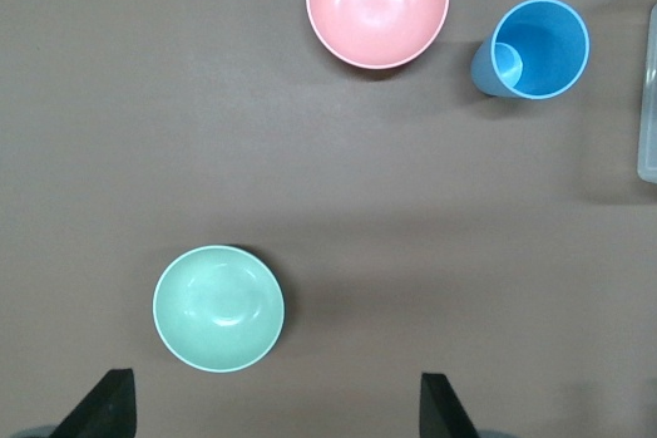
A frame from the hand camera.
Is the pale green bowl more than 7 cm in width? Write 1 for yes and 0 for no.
1
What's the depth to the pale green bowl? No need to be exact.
55 cm.
